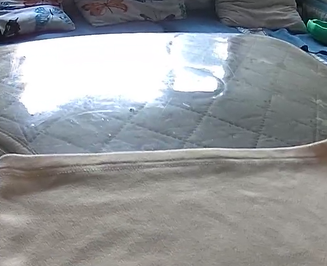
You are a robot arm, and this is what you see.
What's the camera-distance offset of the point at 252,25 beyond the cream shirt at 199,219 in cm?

around 178.0cm

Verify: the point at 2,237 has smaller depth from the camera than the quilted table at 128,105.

yes

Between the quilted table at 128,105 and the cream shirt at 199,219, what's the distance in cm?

around 16.1cm

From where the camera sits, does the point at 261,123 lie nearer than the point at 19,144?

no

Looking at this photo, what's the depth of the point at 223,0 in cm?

around 206.5cm

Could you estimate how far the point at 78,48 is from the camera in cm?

around 46.3cm

